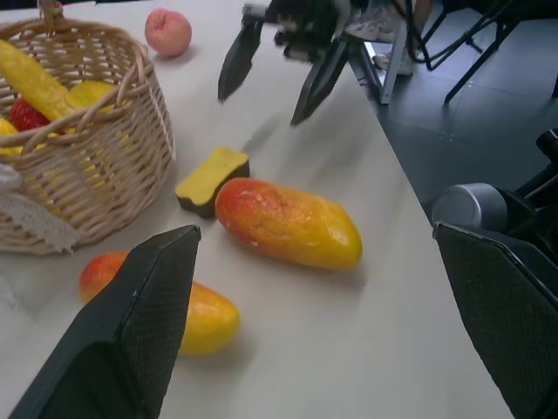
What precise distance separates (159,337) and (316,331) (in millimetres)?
174

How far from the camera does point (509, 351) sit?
7.0 cm

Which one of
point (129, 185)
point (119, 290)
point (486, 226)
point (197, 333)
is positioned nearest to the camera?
point (119, 290)

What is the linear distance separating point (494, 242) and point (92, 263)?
21.3 centimetres

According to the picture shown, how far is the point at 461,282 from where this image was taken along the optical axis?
3.37 inches

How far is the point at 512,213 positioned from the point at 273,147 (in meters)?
0.28

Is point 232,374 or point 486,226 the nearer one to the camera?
point 232,374

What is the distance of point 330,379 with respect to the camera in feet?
0.68

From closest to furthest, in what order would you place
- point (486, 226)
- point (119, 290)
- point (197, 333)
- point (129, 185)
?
1. point (119, 290)
2. point (197, 333)
3. point (129, 185)
4. point (486, 226)

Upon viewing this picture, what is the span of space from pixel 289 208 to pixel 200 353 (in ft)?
0.33

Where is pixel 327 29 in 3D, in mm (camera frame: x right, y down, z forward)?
(40, -147, 276)

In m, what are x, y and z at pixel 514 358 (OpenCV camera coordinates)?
(0.048, 0.030, 0.068)

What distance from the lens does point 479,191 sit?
40.4 cm

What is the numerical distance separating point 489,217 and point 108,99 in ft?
1.29

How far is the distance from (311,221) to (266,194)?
0.04m

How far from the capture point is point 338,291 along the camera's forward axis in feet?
0.81

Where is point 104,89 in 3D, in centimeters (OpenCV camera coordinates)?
(-16.9, -11.9, 33.3)

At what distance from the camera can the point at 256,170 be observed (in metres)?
0.33

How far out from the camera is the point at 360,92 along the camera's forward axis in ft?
1.36

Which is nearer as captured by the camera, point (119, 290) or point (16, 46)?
point (119, 290)

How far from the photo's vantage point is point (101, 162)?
23.1cm

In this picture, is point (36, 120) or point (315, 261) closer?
point (315, 261)

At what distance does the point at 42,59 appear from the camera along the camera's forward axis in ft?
1.09
